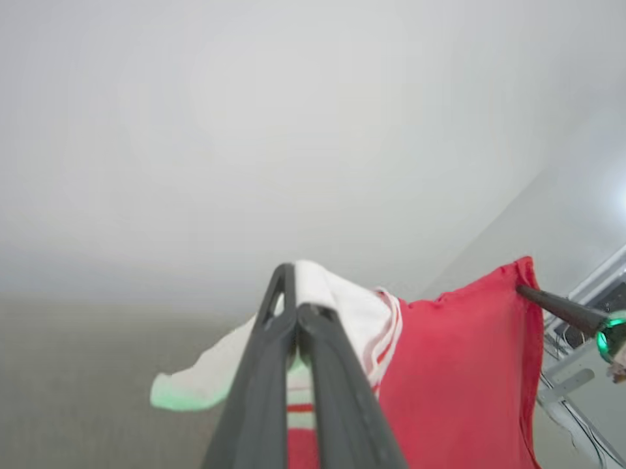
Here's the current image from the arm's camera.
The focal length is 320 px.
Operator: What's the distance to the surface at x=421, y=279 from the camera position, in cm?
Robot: 64.3 cm
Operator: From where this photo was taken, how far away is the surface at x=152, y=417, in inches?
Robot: 8.9 in
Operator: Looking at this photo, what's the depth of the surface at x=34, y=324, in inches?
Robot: 9.1 in
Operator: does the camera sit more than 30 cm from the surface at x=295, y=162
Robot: yep
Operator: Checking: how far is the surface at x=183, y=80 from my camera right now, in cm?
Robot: 26.8 cm
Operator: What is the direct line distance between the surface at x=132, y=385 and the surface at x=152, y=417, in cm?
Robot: 2.9 cm
